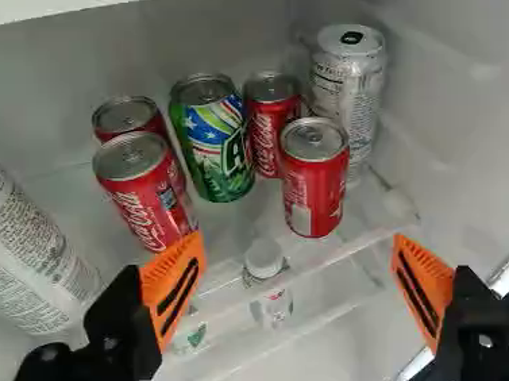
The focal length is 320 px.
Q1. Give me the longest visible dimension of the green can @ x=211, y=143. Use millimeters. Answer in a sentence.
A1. It's about 120 mm long.

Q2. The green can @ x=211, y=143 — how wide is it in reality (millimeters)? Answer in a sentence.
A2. It's about 56 mm across.

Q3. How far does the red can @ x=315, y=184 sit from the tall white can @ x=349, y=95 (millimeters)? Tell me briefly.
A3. Estimated: 78 mm.

